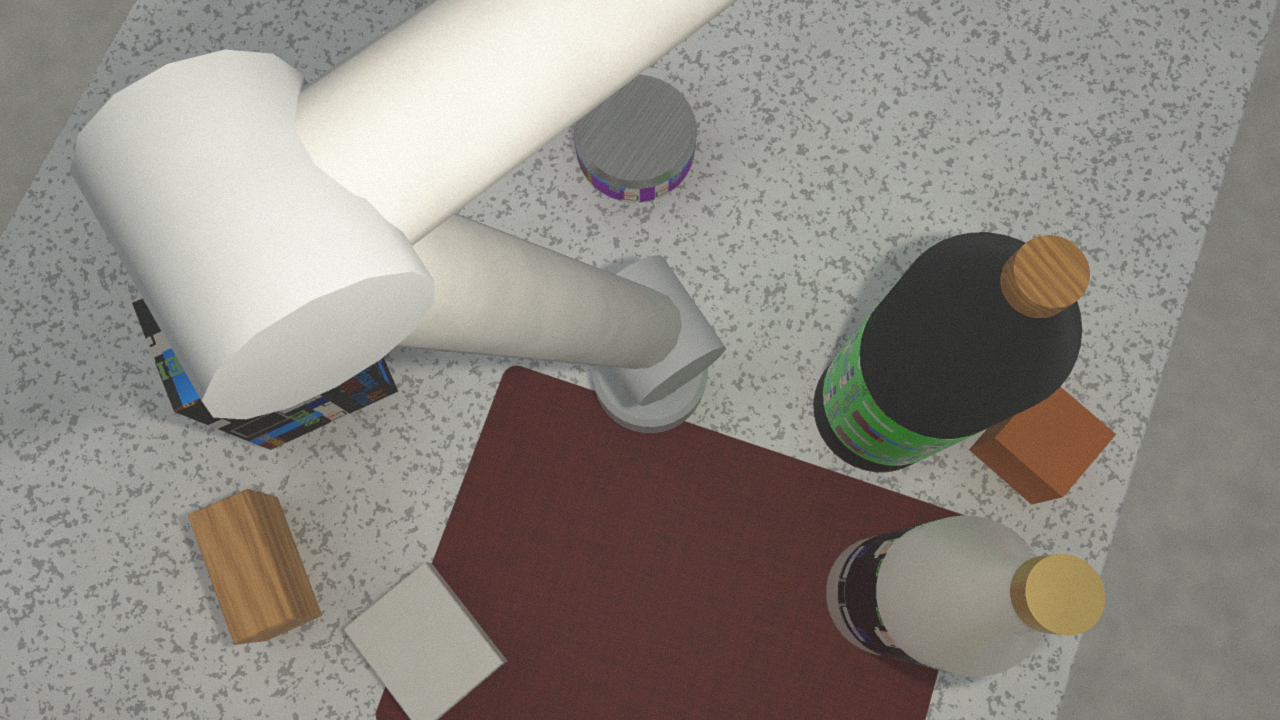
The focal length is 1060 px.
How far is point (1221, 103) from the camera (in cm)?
77.0
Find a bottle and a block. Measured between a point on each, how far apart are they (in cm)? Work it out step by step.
Bottle: at (959, 595), depth ≈ 46.8 cm
Block: at (1044, 447), depth ≈ 66.1 cm
Difference across the image ≈ 12.2 cm
Depth difference = 66.1 − 46.8 = 19.3 cm
Straight-line distance = √(difference across the image² + depth difference²) = √(12.2² + 19.3²) = 22.8 cm
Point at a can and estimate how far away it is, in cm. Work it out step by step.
Position in the image: (637, 141)
Edge pixels: (590, 182), (690, 106)
Span in the image = √((690 − 590)² + (182 − 106)²) = 126 px
Actual span ≈ 8.7 cm
Depth = focal length × actual span ÷ span in the image = 1060 × 8.7 ÷ 126 = 73.2 cm
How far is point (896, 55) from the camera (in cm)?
77.8
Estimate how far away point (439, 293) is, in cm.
29.2
